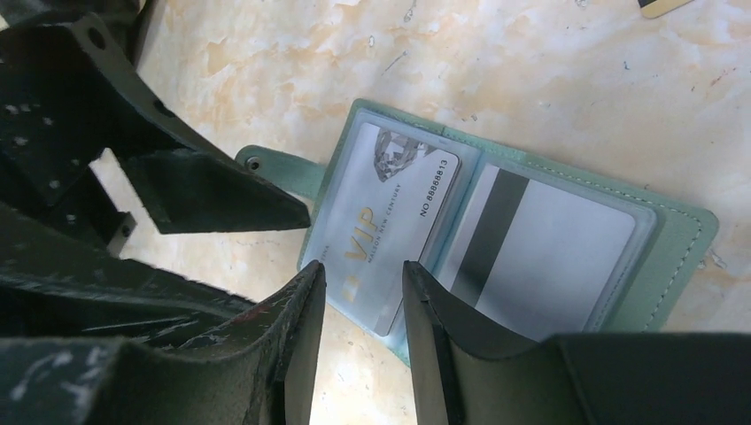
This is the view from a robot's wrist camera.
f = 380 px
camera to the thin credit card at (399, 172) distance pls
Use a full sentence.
The thin credit card at (399, 172) sits 16.8 centimetres from the camera.

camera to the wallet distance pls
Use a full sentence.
The wallet sits 12.5 centimetres from the camera.

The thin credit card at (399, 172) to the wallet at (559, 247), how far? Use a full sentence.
The actual distance between the thin credit card at (399, 172) and the wallet at (559, 247) is close to 7.2 centimetres.

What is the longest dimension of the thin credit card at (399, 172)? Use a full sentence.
The maximum extent of the thin credit card at (399, 172) is roughly 8.7 centimetres.

